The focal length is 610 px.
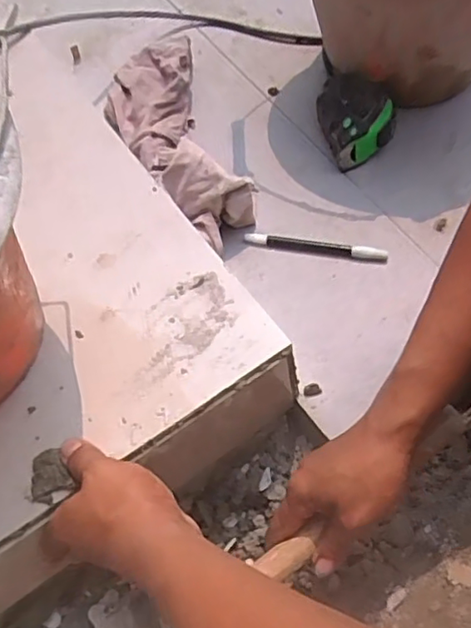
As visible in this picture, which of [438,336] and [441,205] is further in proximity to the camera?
[441,205]

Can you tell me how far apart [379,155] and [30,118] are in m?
0.347

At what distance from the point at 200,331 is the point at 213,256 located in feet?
0.221

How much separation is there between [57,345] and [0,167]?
170 millimetres

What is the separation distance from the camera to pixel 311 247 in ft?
2.024

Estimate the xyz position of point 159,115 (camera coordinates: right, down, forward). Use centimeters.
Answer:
(-7.6, -20.6, 69.5)

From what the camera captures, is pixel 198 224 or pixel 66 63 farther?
pixel 66 63

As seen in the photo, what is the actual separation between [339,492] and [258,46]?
1.911ft

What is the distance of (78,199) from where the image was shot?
0.556m

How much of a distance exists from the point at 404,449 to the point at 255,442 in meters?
0.180

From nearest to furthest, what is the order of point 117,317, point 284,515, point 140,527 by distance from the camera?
1. point 140,527
2. point 284,515
3. point 117,317

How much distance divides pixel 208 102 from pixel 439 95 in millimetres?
261

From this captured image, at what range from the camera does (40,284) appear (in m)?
0.514

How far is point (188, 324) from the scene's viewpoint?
0.479 m

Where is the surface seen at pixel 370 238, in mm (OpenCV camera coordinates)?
(138, -73, 610)

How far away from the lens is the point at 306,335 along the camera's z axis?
570mm

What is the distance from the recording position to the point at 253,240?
24.75 inches

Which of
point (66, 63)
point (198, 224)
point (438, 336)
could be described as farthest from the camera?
point (66, 63)

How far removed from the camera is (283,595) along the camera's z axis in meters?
0.253

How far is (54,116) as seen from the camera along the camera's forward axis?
605 mm

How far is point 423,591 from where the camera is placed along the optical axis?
19.67 inches

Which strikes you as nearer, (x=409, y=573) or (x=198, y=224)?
(x=409, y=573)

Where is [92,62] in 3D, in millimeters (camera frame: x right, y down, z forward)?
(-163, -292, 793)
